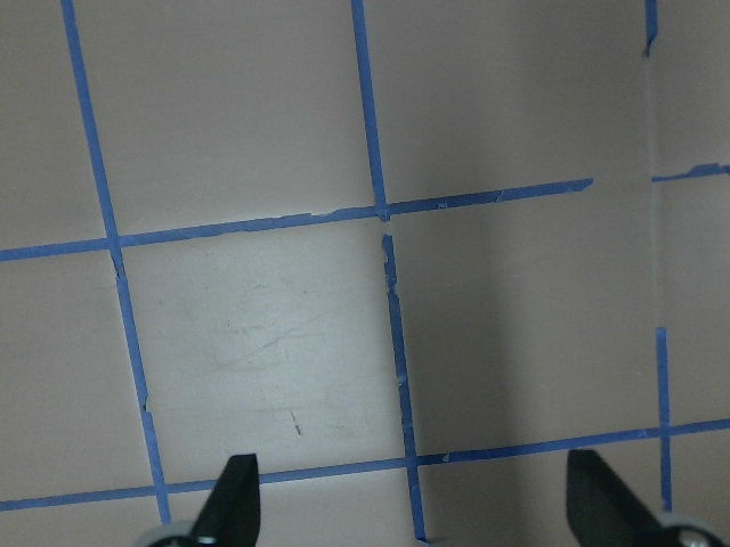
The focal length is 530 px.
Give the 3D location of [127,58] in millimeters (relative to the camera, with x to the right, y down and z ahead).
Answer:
(-208, -180, 447)

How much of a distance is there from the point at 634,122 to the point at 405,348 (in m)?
0.28

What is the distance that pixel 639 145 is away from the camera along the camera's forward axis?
0.46m

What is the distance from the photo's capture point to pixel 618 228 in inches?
18.66

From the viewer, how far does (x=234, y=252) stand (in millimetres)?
477

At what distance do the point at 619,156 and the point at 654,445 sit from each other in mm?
274

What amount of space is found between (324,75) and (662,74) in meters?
0.29

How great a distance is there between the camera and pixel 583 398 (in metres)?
0.50

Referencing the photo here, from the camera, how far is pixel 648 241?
476 mm

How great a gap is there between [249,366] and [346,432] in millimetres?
110

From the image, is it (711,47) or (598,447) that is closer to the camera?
(711,47)

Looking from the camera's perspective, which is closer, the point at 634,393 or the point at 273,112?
the point at 273,112

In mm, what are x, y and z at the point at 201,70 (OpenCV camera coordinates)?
(-146, -171, 449)

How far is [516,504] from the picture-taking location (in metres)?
0.52

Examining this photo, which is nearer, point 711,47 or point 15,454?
point 711,47

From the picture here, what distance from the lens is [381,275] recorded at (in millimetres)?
480

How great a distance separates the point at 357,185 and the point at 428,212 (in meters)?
0.07

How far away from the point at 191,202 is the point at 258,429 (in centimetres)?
21.9

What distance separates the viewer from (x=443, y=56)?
44.8 centimetres

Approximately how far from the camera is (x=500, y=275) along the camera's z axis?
1.577 ft

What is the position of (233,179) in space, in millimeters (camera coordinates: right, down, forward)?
(-123, -81, 466)
